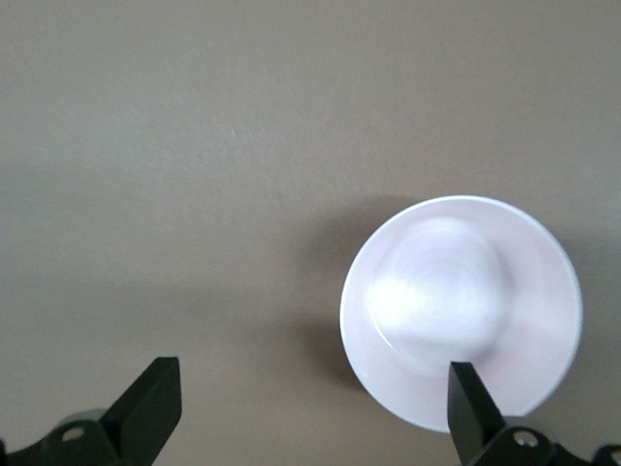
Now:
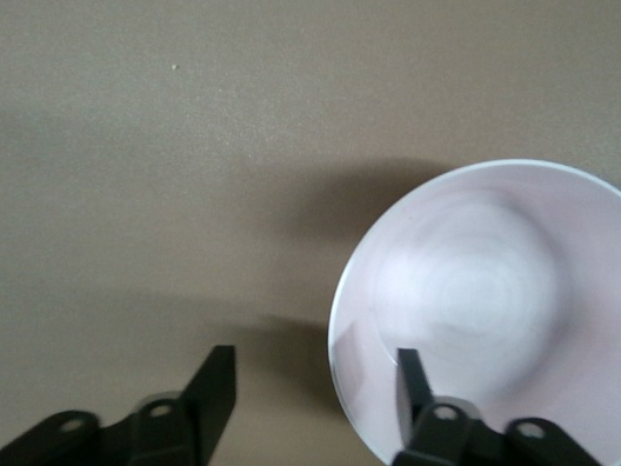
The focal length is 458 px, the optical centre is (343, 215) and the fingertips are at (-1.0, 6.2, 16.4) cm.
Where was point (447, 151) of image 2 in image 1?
[422, 190]
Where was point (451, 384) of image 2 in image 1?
[428, 357]
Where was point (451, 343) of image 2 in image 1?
[427, 328]
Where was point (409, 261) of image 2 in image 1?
[396, 269]
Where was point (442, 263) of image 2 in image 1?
[420, 269]
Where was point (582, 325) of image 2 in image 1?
[519, 316]
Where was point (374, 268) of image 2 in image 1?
[370, 274]
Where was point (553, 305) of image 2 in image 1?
[500, 301]
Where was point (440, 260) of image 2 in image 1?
[418, 268]
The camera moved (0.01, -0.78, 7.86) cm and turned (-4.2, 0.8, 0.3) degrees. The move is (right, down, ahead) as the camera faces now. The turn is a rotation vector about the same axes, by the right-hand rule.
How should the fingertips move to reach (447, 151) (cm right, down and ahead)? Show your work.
In image 1: (422, 190)
Lens distortion: small
Corrected for the turn = (422, 190) rotated by (4.2, -0.8, -0.3) degrees = (416, 156)
Disparity in x = 416 − 447 = -31 px
Pixels from centre = 416 − 343 = 73 px
Depth = (focal length × move right − pixels from centre × move ahead) ÷ disparity = (458 × 0.01 − 73 × 7.86) ÷ (-31) = (4.58 − 573.78) ÷ (-31) = -569.2 ÷ (-31) = 18.4 cm
Right of the camera = (x − centre x) × depth ÷ focal length = (447 − 343) × 18.4 ÷ 458 = 4.2 cm
Down from the camera = (y − centre y) × depth ÷ focal length = (151 − 215) × 18.4 ÷ 458 = -2.6 cm
Offset = (right, down, depth) − fingertips = (4.2, -2.6, 18.4) − (-1.0, 6.2, 16.4) = (5.2, -8.8, 2.0) cm
Between the fingers? no
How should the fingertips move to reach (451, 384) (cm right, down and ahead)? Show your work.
In image 1: (428, 357)
Lens distortion: small
Corrected for the turn = (428, 357) rotated by (4.2, -0.8, -0.3) degrees = (420, 320)
Disparity in y = 320 − 384 = -64 px
Pixels from centre = 320 − 215 = 105 px
Depth = (focal length × move down − pixels from centre × move ahead) ÷ disparity = (458 × (-0.78) − 105 × 7.86) ÷ (-64) = (-357.24 − 825.3) ÷ (-64) = -1182.54 ÷ (-64) = 18.5 cm
Right of the camera = (x − centre x) × depth ÷ focal length = (451 − 343) × 18.5 ÷ 458 = 4.4 cm
Down from the camera = (y − centre y) × depth ÷ focal length = (384 − 215) × 18.5 ÷ 458 = 6.8 cm
Offset = (right, down, depth) − fingertips = (4.4, 6.8, 18.5) − (-1.0, 6.2, 16.4) = (5.4, 0.6, 2.1) cm
Between the fingers? no
